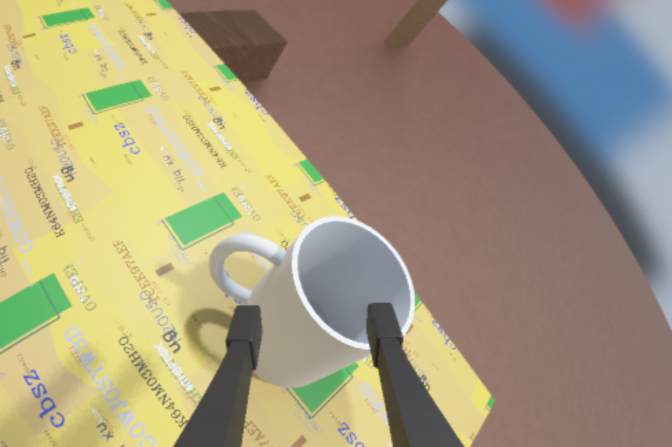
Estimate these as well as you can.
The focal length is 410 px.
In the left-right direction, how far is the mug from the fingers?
0.015 m right
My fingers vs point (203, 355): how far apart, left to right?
0.075 m left
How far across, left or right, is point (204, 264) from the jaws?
0.081 m left
